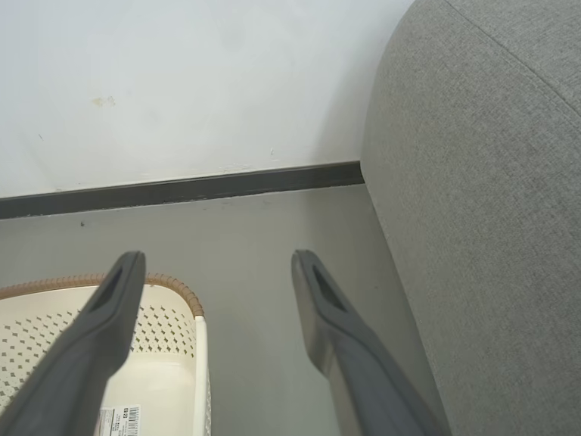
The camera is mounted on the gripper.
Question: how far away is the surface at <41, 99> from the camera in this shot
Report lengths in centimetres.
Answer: 52.4 cm.

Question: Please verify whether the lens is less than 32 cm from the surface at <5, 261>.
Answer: No.

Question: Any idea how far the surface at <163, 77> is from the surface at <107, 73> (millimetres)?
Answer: 81 mm.

